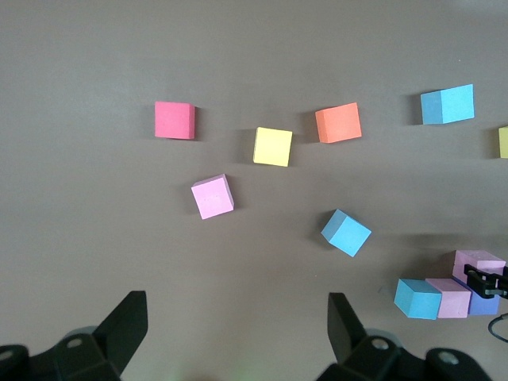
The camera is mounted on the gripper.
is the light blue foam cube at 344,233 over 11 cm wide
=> No.
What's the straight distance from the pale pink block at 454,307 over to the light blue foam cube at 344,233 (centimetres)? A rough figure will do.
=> 29 cm.
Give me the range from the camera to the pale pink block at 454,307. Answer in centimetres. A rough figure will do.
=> 63 cm.
